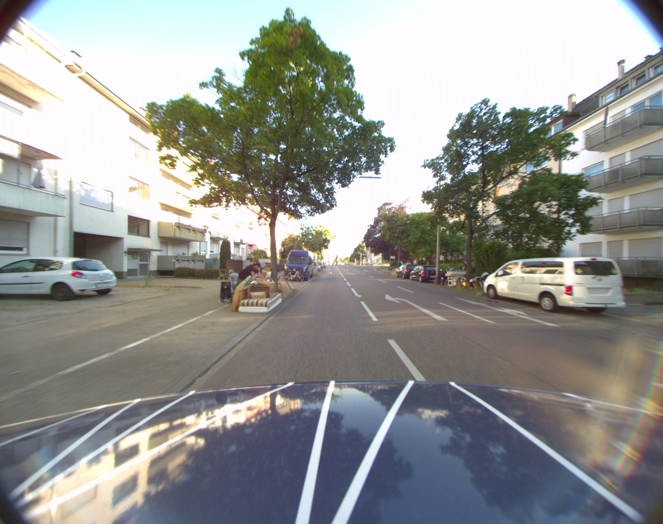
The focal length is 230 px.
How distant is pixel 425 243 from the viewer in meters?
26.7

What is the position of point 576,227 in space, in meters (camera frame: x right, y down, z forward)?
(9.77, -1.48, 9.34)

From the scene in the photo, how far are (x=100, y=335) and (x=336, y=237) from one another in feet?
171

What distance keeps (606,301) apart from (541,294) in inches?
56.9

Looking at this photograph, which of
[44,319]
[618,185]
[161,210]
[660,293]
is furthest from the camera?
[161,210]

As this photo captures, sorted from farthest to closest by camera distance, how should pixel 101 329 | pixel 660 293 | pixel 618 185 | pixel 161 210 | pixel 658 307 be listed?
pixel 161 210, pixel 618 185, pixel 660 293, pixel 658 307, pixel 101 329

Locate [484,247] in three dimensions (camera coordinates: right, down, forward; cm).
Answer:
(989, -113, 1521)

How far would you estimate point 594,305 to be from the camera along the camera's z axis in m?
6.98

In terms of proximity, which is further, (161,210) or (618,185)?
(161,210)

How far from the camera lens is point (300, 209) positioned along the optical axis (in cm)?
1384

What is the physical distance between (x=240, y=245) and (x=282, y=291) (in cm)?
2747

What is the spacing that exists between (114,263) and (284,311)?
50.0ft

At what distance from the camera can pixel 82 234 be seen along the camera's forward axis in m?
13.2

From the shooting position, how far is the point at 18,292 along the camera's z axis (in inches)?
305

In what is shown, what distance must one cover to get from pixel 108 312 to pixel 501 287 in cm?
1423

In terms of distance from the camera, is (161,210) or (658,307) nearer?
(658,307)

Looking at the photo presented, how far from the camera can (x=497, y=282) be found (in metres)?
10.2

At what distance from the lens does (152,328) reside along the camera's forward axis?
5.67m

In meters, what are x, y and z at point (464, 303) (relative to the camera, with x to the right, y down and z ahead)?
(5.59, 1.65, 9.90)

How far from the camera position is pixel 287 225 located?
7245 centimetres

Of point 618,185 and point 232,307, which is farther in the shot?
point 618,185

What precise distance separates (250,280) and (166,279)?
12.9 meters

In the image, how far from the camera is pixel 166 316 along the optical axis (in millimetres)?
6757
